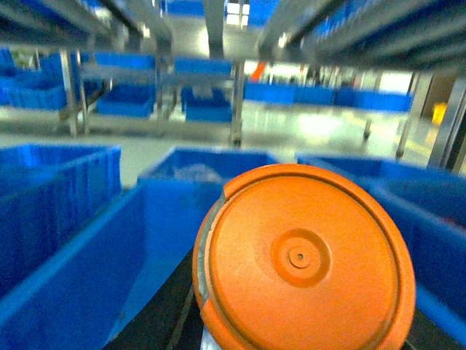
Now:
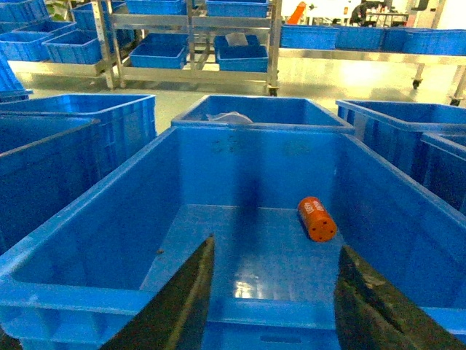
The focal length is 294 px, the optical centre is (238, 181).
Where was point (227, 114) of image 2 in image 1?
[193, 169]
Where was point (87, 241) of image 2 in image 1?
[44, 318]
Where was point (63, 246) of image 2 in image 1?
[18, 329]
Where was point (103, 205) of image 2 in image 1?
[64, 276]
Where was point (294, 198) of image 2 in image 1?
hidden
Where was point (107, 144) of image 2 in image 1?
[69, 199]
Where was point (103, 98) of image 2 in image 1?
[66, 148]
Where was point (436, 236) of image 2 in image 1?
hidden
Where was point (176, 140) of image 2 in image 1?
[141, 198]
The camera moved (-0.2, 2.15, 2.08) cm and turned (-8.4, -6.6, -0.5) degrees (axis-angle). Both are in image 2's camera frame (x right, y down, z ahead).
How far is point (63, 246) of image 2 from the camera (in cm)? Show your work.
Same point in image 1: (18, 329)
Lens distortion: small
Corrected for the turn = (18, 329) rotated by (8.4, 6.6, 0.5) degrees = (76, 269)
Parallax in y = 269 − 246 = 23 px
Pixels from centre = 269 − 181 = 88 px
Depth = (focal length × move down − pixels from centre × move ahead) ÷ parallax = (294 × 2.15 − 88 × 2.08) ÷ 23 = (632.1 − 183.04) ÷ 23 = 449.06 ÷ 23 = 19.5 cm
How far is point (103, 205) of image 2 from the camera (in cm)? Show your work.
Same point in image 1: (64, 276)
Lens distortion: small
Corrected for the turn = (64, 276) rotated by (8.4, 6.6, 0.5) degrees = (111, 225)
Parallax in y = 225 − 205 = 20 px
Pixels from centre = 225 − 181 = 44 px
Depth = (focal length × move down − pixels from centre × move ahead) ÷ parallax = (294 × 2.15 − 44 × 2.08) ÷ 20 = (632.1 − 91.52) ÷ 20 = 540.58 ÷ 20 = 27.0 cm
